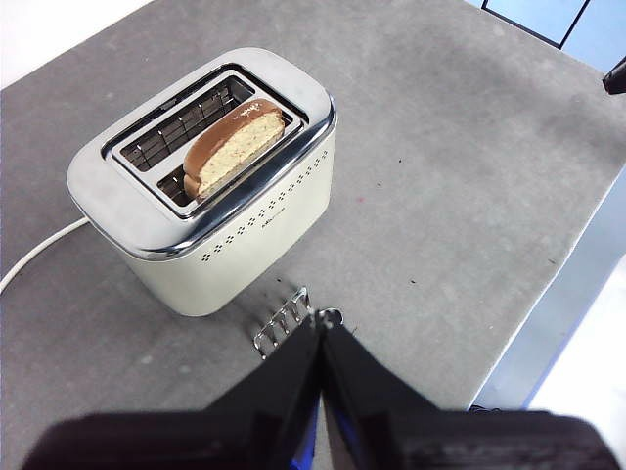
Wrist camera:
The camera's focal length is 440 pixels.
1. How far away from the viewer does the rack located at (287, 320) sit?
about 52.5cm
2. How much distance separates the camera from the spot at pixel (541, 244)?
about 58.6cm
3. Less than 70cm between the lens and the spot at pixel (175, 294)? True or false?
true
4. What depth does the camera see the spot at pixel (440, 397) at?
about 49.1cm
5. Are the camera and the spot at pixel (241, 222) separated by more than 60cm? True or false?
false
